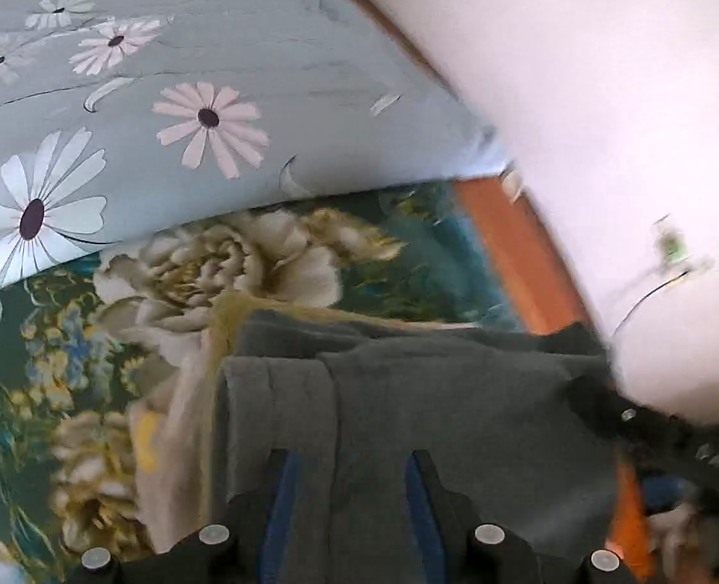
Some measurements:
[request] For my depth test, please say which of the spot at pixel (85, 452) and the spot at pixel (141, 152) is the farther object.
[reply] The spot at pixel (141, 152).
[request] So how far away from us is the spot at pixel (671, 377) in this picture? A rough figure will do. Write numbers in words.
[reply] One thousand two hundred forty-nine millimetres.
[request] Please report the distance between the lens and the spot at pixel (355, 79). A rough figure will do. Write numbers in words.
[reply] Five hundred forty-one millimetres.
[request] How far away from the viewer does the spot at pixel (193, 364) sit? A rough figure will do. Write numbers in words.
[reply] Two hundred fifty millimetres.
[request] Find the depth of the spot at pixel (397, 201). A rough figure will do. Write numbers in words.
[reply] Five hundred forty-four millimetres.
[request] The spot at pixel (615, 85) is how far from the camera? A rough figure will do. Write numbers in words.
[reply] One thousand one hundred thirty-five millimetres.
